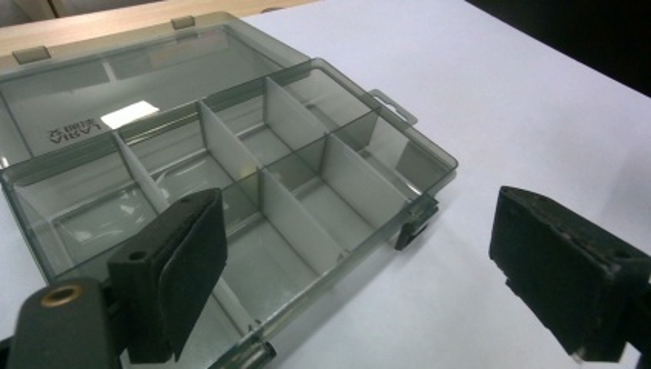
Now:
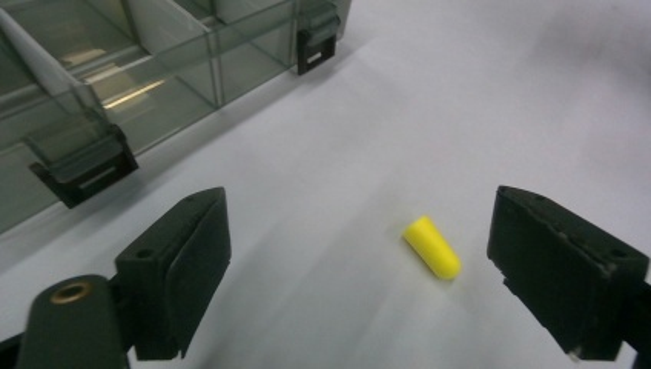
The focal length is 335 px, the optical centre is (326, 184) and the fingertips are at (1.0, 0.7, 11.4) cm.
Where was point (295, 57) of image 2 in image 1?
[396, 239]
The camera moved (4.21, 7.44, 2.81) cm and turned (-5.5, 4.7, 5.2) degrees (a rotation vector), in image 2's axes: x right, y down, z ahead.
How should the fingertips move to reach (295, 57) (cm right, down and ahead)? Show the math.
Match in image 1: (396, 239)
Lens distortion: small
Corrected for the turn = (396, 239) rotated by (5.5, -4.7, -5.2) degrees = (370, 201)
Parallax in y = 201 − 57 = 144 px
Pixels from centre = 201 − 184 = 17 px
Depth = (focal length × move down − pixels from centre × move ahead) ÷ parallax = (335 × 7.44 − 17 × 2.81) ÷ 144 = (2492.4 − 47.77) ÷ 144 = 2444.63 ÷ 144 = 17.0 cm
Right of the camera = (x − centre x) × depth ÷ focal length = (295 − 326) × 17.0 ÷ 335 = -1.6 cm
Down from the camera = (y − centre y) × depth ÷ focal length = (57 − 184) × 17.0 ÷ 335 = -6.4 cm
From the fingertips = (right, down, depth) − fingertips = (-1.6, -6.4, 17.0) − (1.0, 0.7, 11.4) = (-2.6, -7.1, 5.6) cm
Would closing now pinch that exact spot? no
